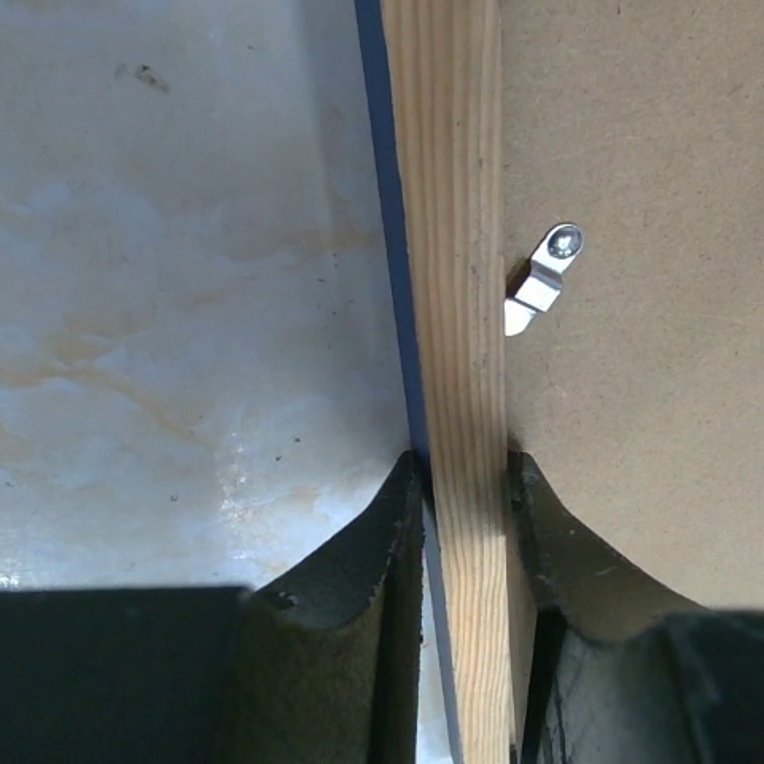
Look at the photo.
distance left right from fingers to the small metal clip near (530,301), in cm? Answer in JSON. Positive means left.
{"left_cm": -1.2}

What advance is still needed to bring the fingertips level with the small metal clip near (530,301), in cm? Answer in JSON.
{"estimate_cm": 1.5}

